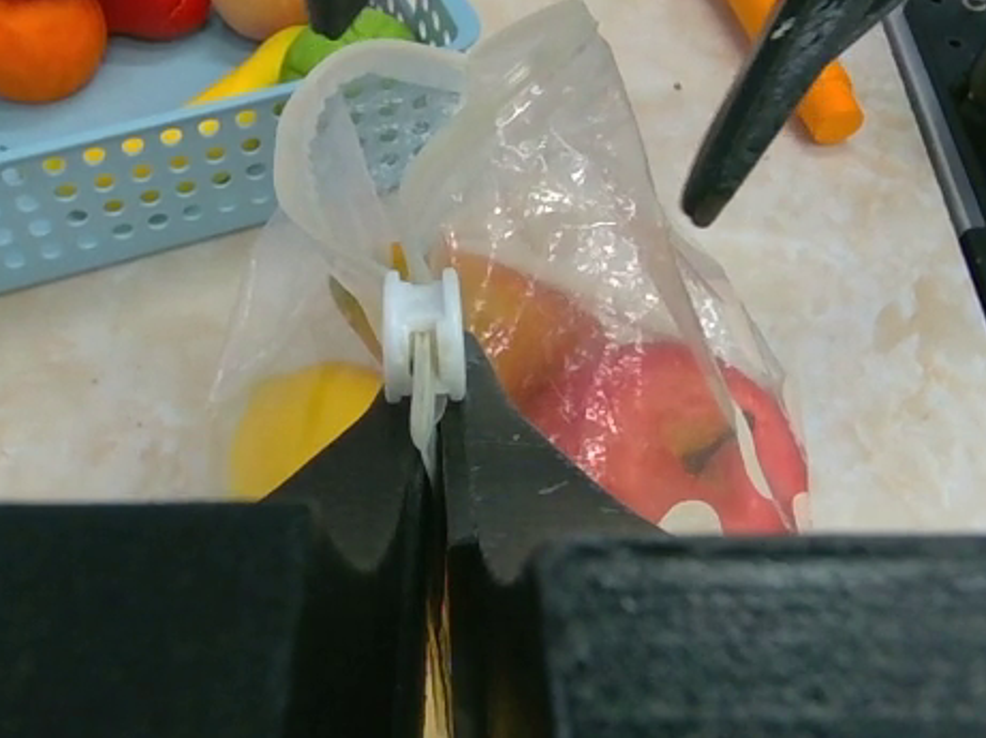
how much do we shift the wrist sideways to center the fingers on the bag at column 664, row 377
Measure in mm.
Right 51 millimeters
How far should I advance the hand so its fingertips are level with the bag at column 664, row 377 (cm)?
Approx. 3.2 centimeters
